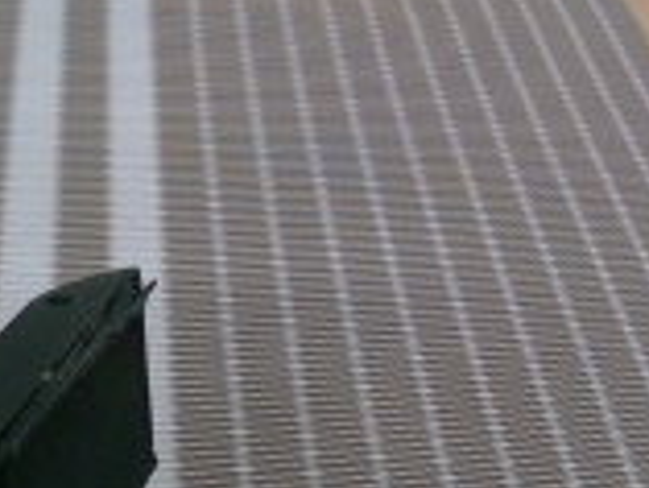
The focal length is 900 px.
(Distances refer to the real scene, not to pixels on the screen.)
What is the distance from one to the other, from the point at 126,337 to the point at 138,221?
0.115m

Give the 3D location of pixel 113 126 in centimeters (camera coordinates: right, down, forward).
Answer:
(-5.0, -2.8, 22.1)

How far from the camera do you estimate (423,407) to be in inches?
7.05

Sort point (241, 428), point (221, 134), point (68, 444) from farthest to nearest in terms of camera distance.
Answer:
point (221, 134) > point (241, 428) > point (68, 444)

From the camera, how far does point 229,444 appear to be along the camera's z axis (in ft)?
0.554

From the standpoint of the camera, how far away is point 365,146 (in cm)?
22.8

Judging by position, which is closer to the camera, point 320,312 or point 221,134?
point 320,312

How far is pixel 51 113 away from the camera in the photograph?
0.221m

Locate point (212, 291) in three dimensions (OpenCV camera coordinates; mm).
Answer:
(-23, 10, 192)

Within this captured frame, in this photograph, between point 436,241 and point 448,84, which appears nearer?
point 436,241

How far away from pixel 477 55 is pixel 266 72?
2.47 inches

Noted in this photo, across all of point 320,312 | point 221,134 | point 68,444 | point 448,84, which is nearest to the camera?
point 68,444

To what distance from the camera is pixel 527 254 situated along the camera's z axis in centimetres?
21.1

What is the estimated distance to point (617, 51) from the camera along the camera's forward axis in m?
0.272

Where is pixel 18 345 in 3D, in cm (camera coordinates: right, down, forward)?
(-2.7, 0.9, 8.2)

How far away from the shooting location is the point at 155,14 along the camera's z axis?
0.252m

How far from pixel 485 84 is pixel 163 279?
0.367ft

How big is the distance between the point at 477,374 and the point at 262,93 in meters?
0.096

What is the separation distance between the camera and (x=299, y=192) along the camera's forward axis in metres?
0.214

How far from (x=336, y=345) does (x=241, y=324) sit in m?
0.020

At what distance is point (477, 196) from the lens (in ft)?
0.725

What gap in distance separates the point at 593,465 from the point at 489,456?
0.070 ft
